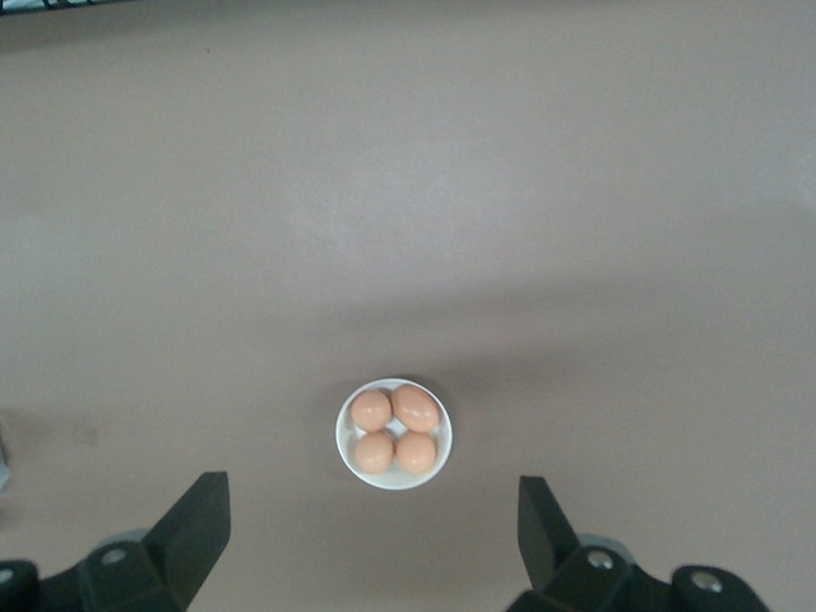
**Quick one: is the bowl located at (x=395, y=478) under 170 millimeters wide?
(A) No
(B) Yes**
(B) Yes

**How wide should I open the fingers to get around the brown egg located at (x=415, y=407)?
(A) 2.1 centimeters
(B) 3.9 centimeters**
(B) 3.9 centimeters

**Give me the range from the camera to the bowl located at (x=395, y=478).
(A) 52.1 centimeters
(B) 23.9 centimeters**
(A) 52.1 centimeters

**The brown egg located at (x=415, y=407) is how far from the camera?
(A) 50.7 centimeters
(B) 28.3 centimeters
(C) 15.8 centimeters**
(A) 50.7 centimeters

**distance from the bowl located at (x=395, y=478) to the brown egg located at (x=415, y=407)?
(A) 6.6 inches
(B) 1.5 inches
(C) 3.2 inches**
(C) 3.2 inches

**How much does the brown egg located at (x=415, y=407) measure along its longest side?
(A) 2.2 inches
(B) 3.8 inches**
(A) 2.2 inches

